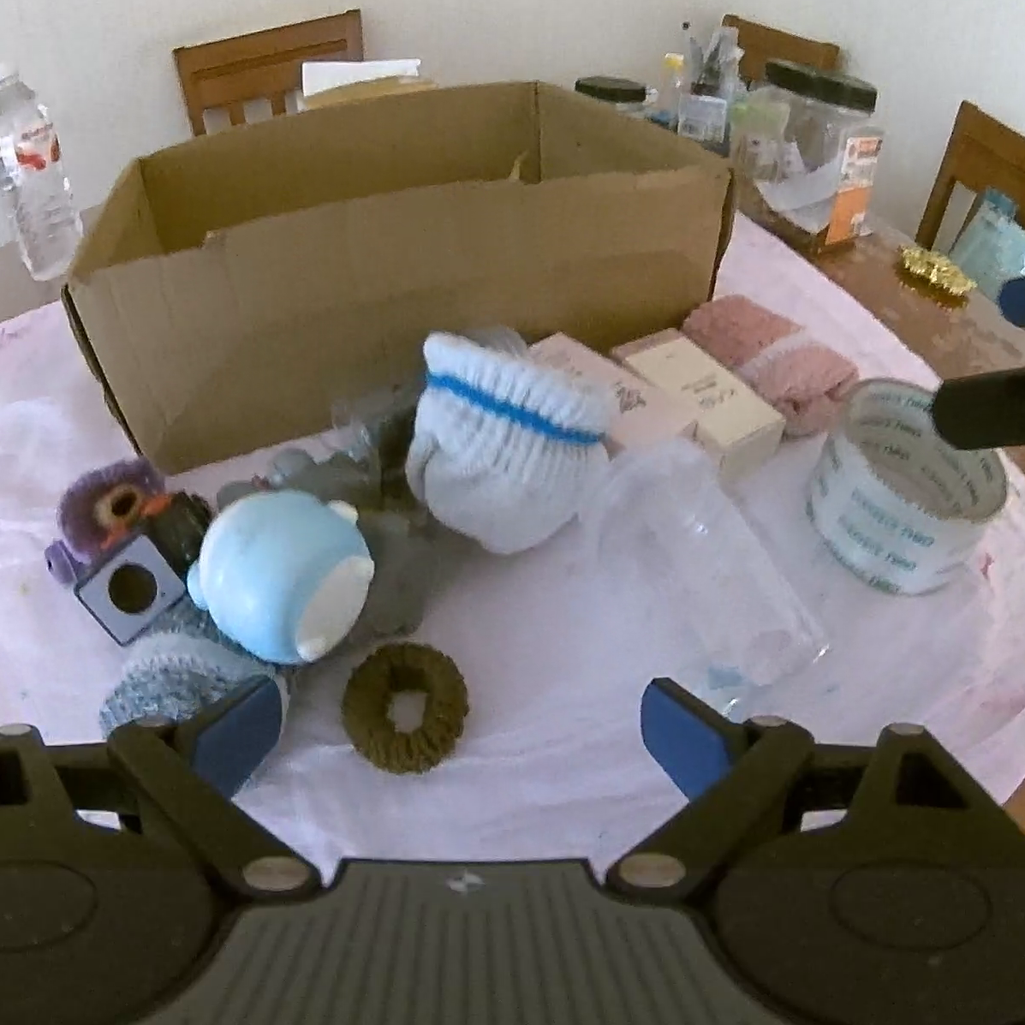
Is the measured width of the dark brown hair scrunchie below 2 cm?
a) No b) Yes
a
Imagine sliding the dark brown hair scrunchie at <402, 667> to where the brown cardboard box at <254, 277> is: how far left/right, up/down and forward/back does it go, by the camera's axes?
a) 5.8 cm to the right; 13.8 cm down; 1.8 cm forward b) 5.8 cm to the right; 13.8 cm up; 1.8 cm forward c) 5.8 cm to the left; 13.8 cm down; 1.8 cm forward d) 5.8 cm to the left; 13.8 cm up; 1.8 cm forward
d
